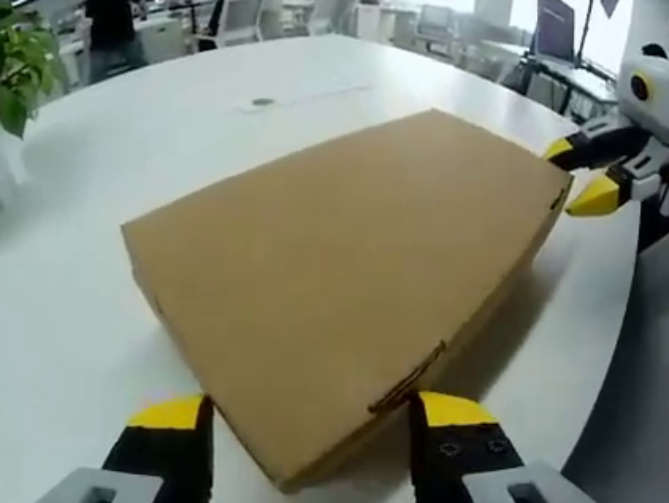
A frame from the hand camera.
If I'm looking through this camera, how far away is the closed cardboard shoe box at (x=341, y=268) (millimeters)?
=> 142 mm
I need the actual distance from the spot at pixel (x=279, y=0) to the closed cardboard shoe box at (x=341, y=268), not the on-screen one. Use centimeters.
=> 341.0 cm
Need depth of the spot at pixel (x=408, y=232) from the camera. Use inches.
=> 6.4 in
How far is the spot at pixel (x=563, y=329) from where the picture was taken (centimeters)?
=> 24.0 cm
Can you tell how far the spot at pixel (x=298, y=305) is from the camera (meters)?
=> 0.127 m
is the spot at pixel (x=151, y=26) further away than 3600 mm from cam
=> no
